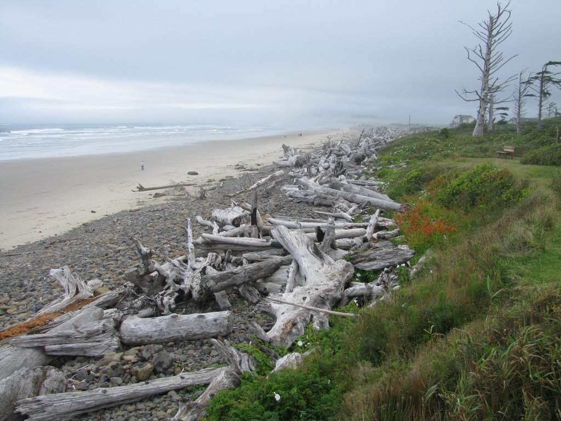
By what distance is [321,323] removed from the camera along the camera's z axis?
494 centimetres

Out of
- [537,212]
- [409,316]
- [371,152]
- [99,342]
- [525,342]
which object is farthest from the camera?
[371,152]

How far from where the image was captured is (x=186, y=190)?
16125 millimetres

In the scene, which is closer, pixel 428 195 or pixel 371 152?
pixel 428 195

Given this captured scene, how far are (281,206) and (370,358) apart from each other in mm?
8419

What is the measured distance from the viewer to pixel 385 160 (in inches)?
765

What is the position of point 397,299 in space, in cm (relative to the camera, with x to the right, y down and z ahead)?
(142, 107, 439)

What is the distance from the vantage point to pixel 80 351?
4.54 metres

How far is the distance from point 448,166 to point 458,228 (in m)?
5.39

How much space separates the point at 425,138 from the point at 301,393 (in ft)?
83.5

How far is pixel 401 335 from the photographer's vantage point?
12.1ft

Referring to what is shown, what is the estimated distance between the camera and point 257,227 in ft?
27.4

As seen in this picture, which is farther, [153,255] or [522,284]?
[153,255]

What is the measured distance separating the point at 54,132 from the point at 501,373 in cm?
7218

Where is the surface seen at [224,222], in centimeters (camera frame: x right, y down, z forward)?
(-147, 32, 945)

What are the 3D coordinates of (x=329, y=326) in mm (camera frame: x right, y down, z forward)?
(673, 1598, 4961)

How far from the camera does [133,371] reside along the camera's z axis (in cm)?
429

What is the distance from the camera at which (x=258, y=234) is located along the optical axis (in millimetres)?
8336

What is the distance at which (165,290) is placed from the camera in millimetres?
5758

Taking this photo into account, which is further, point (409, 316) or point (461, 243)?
point (461, 243)

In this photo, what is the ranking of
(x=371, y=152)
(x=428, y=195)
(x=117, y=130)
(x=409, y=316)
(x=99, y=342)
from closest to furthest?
(x=409, y=316)
(x=99, y=342)
(x=428, y=195)
(x=371, y=152)
(x=117, y=130)

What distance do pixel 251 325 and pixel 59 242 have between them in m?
7.39

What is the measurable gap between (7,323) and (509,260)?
730cm
